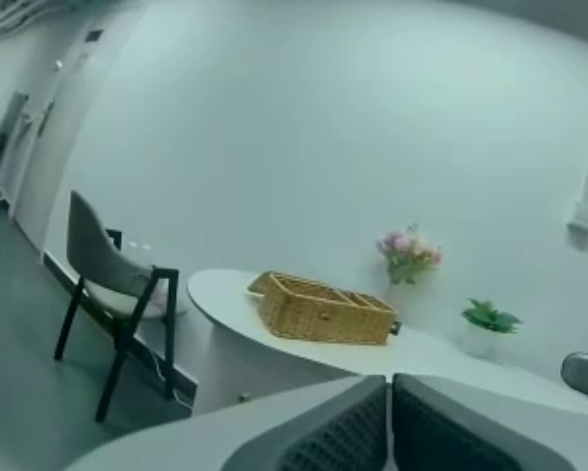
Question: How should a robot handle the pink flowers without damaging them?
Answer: Avoid squeezing the blossoms, and hold them gently from below.

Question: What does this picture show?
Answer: It shows a room with a pale wall, a chair, and a white table holding a woven basket, pink flowers and a small green plant, with dark gripper fingers at the bottom edge.

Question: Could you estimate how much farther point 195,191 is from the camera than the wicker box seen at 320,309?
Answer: 0.9 m

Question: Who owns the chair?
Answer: Can't tell from the photo.

